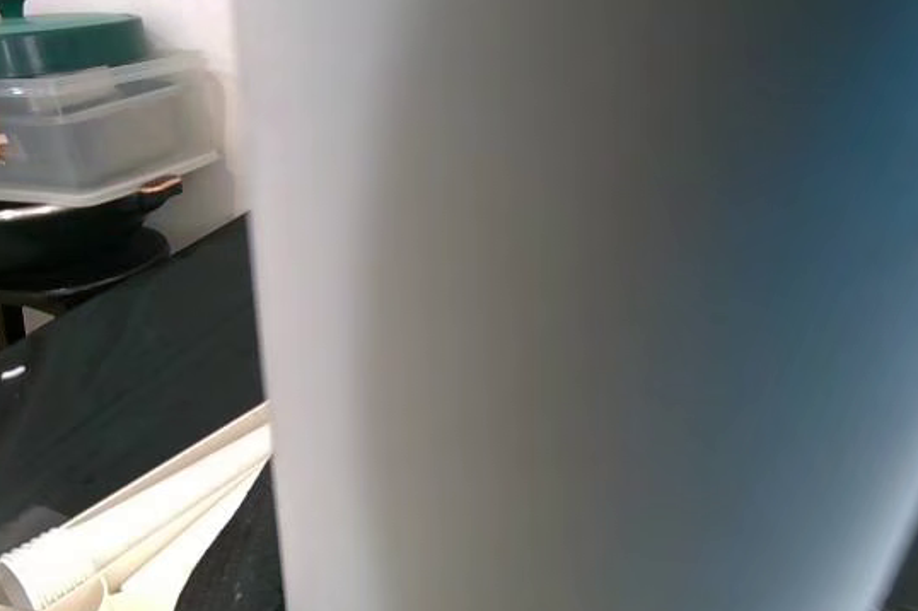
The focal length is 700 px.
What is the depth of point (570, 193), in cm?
5.0
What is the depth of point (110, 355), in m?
0.648
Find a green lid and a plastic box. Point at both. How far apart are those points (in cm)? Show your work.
Green lid: at (28, 45), depth ≈ 59.2 cm
Plastic box: at (43, 139), depth ≈ 59.4 cm
Gap across the image ≈ 8.1 cm
Depth gap = 59.4 - 59.2 = 0.2 cm
Straight-line distance = √(gap across the image² + depth gap²) = √(8.1² + 0.2²) = 8.1 cm
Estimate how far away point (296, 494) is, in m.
0.065
